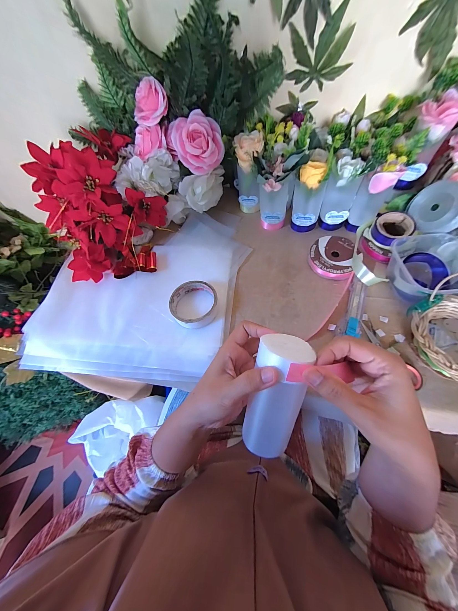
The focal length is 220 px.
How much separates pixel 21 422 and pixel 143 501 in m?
0.706

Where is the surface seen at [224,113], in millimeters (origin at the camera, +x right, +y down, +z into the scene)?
(-7, -338, 391)

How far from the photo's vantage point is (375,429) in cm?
17.4

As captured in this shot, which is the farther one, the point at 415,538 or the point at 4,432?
the point at 4,432

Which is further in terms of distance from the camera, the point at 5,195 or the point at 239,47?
the point at 5,195

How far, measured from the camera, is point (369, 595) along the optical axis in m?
0.209

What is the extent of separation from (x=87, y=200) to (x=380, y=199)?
21.64 inches

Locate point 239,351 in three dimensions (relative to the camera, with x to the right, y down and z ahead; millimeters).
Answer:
(12, 51, 247)

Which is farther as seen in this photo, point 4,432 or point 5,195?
point 5,195

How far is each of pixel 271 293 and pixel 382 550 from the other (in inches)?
13.57

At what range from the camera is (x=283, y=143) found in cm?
42.4

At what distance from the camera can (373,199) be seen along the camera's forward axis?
0.435 m

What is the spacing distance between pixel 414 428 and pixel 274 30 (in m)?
0.583

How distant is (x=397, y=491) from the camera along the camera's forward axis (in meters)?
0.204

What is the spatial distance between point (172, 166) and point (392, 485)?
605 mm

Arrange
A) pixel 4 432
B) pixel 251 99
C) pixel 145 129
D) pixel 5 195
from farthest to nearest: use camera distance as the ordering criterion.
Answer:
pixel 5 195 > pixel 4 432 > pixel 145 129 > pixel 251 99

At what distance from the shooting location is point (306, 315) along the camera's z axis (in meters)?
0.395

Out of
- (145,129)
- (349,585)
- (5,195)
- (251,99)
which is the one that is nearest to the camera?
(349,585)

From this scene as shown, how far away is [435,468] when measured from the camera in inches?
7.33

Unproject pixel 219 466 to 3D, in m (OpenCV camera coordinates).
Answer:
(-0.014, 0.242, 0.335)

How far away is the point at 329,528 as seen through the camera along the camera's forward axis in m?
0.288

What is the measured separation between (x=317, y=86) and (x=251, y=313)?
1.426 feet

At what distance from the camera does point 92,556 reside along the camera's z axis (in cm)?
18.8
